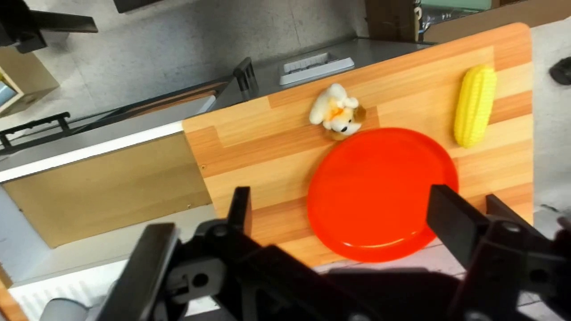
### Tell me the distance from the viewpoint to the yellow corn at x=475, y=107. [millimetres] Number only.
346

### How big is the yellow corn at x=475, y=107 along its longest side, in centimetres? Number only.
9

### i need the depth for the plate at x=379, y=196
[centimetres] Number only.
41

